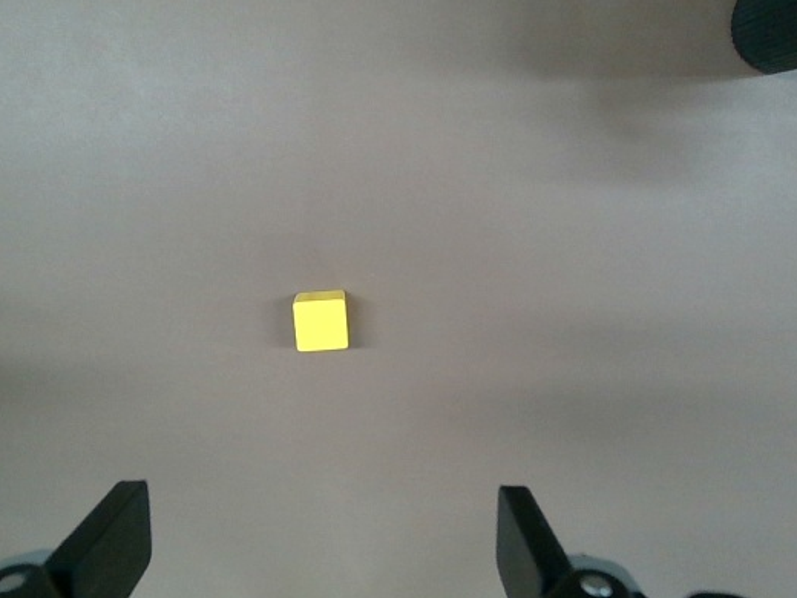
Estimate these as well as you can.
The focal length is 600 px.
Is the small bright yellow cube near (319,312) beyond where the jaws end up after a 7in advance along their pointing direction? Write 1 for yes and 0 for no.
1

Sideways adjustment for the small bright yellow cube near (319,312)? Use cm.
3.1cm left

